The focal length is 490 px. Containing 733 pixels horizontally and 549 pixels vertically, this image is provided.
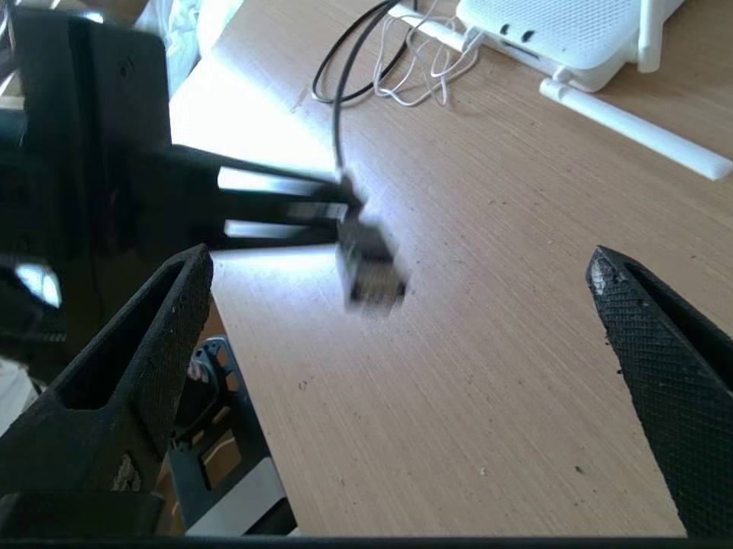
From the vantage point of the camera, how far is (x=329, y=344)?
484 millimetres

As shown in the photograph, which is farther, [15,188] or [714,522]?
[15,188]

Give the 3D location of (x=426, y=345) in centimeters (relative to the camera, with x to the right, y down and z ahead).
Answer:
(5.1, 6.1, 42.1)

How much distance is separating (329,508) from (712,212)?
14.48 inches

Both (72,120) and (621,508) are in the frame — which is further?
(621,508)

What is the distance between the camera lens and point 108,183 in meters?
0.162

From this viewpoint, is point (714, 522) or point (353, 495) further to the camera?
point (353, 495)

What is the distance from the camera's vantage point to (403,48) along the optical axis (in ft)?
1.880

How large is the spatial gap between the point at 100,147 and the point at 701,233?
0.352 m

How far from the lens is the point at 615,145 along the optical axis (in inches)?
15.08

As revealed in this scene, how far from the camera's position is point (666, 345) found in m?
0.084

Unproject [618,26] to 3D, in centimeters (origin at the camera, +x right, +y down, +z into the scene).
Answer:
(19.0, -18.7, 37.2)

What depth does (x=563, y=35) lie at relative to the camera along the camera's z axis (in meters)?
0.400

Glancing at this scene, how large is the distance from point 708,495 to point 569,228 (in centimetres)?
33.3

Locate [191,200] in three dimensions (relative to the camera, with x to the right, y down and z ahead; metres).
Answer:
(-0.060, -0.025, 0.168)

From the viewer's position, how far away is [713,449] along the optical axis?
2.88 inches

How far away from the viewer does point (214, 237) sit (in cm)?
17.5

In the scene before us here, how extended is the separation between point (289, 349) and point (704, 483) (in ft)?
1.516

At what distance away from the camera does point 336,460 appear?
433mm

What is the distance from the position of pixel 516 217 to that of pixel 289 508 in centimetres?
34.5

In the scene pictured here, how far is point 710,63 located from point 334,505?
1.487ft

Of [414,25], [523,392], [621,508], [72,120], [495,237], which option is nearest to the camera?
[72,120]

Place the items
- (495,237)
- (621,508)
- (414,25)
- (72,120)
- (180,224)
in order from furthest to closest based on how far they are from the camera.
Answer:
(414,25)
(495,237)
(621,508)
(180,224)
(72,120)
